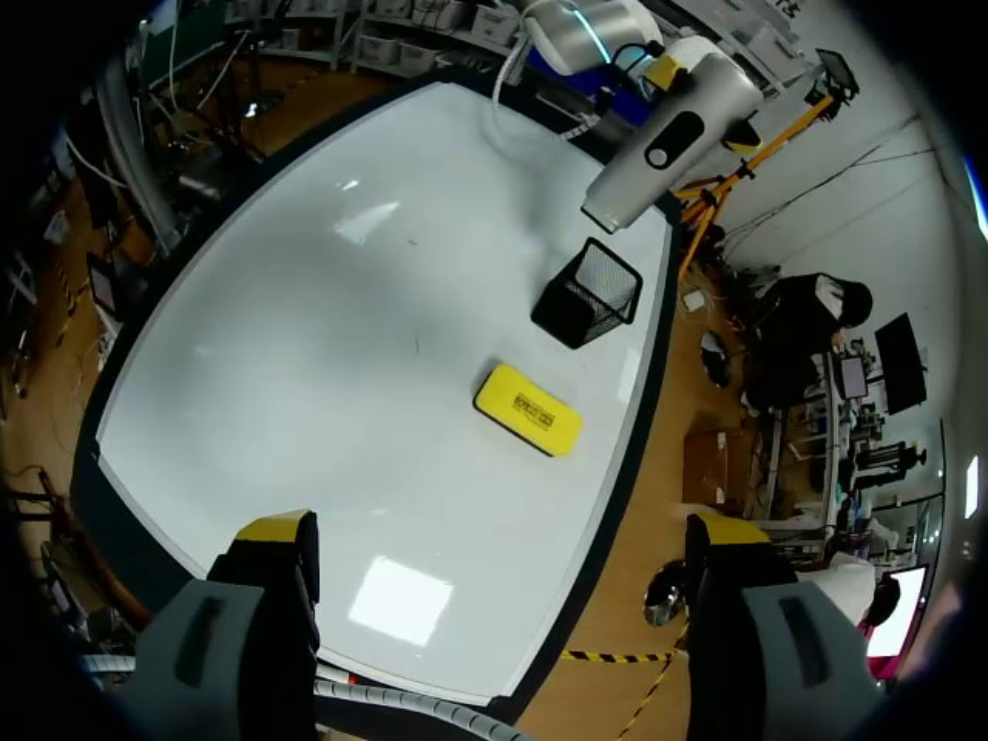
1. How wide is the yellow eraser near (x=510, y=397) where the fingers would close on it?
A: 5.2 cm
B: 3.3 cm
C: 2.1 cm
A
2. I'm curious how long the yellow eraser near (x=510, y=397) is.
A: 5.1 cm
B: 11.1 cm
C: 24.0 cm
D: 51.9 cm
B
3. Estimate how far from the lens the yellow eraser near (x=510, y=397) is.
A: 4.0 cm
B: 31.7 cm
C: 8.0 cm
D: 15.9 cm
B
